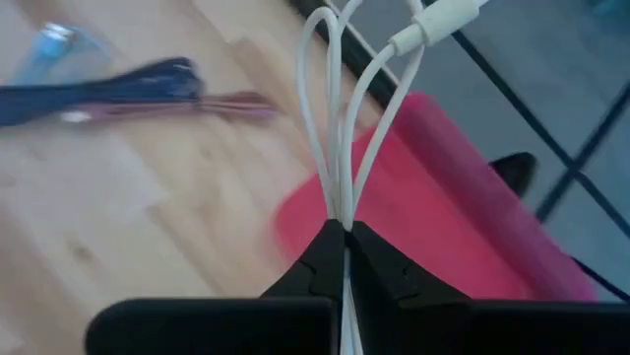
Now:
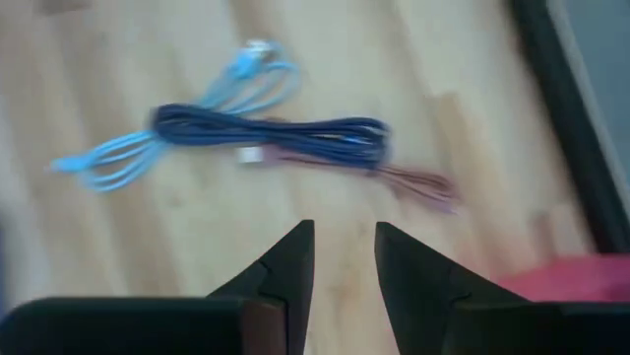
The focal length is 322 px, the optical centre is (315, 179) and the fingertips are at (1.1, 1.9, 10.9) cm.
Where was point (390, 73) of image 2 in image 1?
[188, 31]
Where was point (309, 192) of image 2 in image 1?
[150, 138]
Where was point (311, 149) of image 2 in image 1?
[132, 94]
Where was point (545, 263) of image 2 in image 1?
[360, 135]
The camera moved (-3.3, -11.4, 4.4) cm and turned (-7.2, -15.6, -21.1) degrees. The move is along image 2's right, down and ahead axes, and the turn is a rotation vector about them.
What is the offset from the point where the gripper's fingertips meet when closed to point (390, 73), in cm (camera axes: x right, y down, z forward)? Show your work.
Same point in image 1: (188, 31)
Lens distortion: small
Corrected for the turn = (188, 31) rotated by (7.2, 15.6, 21.1) degrees = (344, -34)
Disparity in y = -34 - 73 = -107 px
Pixels from centre = -34 - 179 = -213 px
Depth = (focal length * move down - pixels from centre * move ahead) / disparity = (322 * (-11.4) - (-213) * 4.4) / (-107) = (-3670.8 - (-937.2)) / (-107) = -2733.6 / (-107) = 25.5 cm
Right of the camera = (x - centre x) * depth / focal length = (390 - 315) * 25.5 / 322 = 5.9 cm
Down from the camera = (y - centre y) * depth / focal length = (73 - 179) * 25.5 / 322 = -8.4 cm
From the fingertips = (right, down, depth) - fingertips = (5.9, -8.4, 25.5) - (1.1, 1.9, 10.9) = (4.8, -10.3, 14.6) cm
Is that point where the fingertips would close? no
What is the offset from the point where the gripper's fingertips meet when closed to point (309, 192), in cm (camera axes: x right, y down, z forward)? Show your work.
Same point in image 1: (150, 138)
Lens distortion: small
Corrected for the turn = (150, 138) rotated by (7.2, 15.6, 21.1) degrees = (275, 63)
Disparity in y = 63 - 192 = -129 px
Pixels from centre = 63 - 179 = -116 px
Depth = (focal length * move down - pixels from centre * move ahead) / disparity = (322 * (-11.4) - (-116) * 4.4) / (-129) = (-3670.8 - (-510.4)) / (-129) = -3160.4 / (-129) = 24.5 cm
Right of the camera = (x - centre x) * depth / focal length = (309 - 315) * 24.5 / 322 = -0.5 cm
Down from the camera = (y - centre y) * depth / focal length = (192 - 179) * 24.5 / 322 = 1.0 cm
From the fingertips = (right, down, depth) - fingertips = (-0.5, 1.0, 24.5) - (1.1, 1.9, 10.9) = (-1.6, -0.9, 13.6) cm
Is that point where the fingertips would close? no
